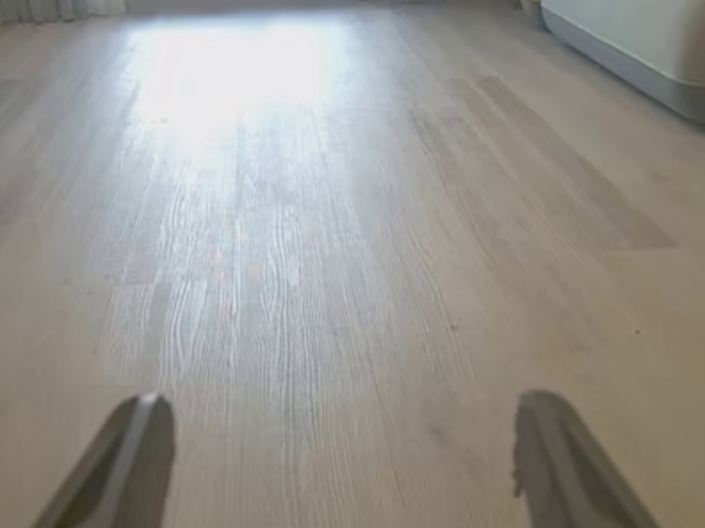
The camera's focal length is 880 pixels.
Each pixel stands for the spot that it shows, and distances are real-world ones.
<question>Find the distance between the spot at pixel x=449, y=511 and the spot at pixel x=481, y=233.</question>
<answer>Around 0.69 meters</answer>
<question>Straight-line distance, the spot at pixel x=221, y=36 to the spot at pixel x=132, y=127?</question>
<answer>Around 1.03 meters</answer>
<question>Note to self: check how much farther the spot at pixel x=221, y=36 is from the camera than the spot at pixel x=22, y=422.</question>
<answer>Around 2.00 meters</answer>
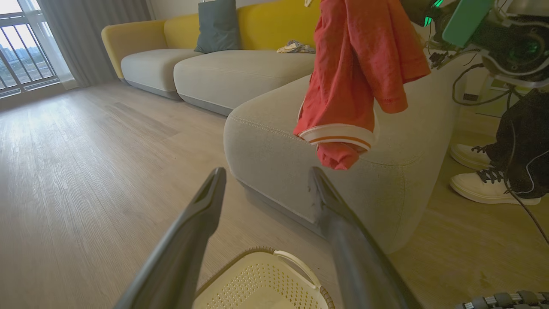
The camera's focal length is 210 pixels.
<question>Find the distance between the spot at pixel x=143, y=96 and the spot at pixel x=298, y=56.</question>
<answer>Around 1.65 meters</answer>
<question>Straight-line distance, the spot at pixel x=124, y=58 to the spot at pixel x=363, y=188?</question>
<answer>Around 2.73 meters</answer>
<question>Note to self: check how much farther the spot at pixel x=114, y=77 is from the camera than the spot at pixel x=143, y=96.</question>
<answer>Around 0.85 meters</answer>
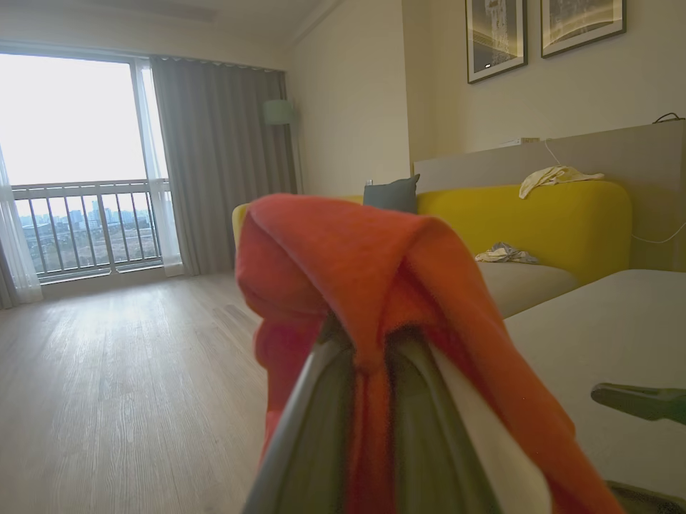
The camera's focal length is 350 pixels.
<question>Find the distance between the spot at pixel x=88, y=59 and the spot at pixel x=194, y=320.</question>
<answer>Around 2.50 meters</answer>
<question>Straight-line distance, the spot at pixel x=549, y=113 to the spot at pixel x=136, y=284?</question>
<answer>Around 3.41 meters</answer>
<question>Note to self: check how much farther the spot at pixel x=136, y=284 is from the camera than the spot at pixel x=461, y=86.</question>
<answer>Around 1.01 meters</answer>
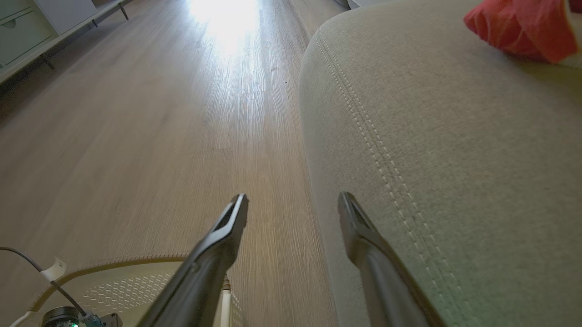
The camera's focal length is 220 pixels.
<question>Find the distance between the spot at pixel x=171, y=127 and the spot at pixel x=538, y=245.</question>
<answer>Around 0.88 meters</answer>
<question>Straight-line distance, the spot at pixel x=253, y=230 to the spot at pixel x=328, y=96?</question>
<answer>Around 0.34 meters</answer>
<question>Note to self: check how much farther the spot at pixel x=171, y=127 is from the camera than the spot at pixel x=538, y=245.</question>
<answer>Around 0.69 meters</answer>
